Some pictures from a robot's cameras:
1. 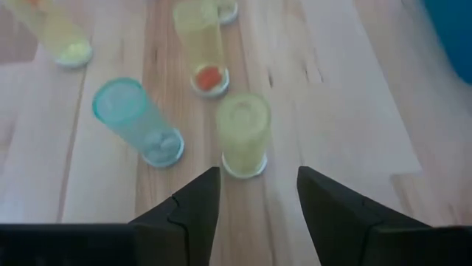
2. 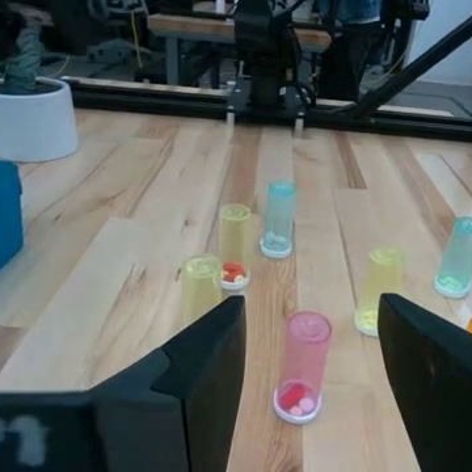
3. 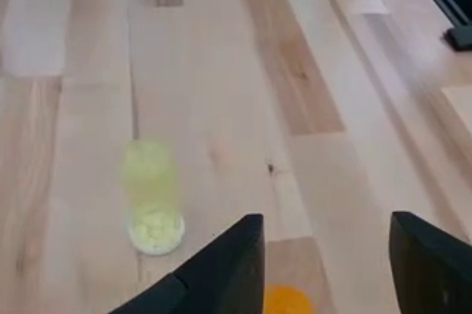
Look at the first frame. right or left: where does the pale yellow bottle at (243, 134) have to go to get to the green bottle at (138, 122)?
left

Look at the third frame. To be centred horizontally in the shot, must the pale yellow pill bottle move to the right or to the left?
right

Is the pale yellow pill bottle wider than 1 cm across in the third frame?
Yes

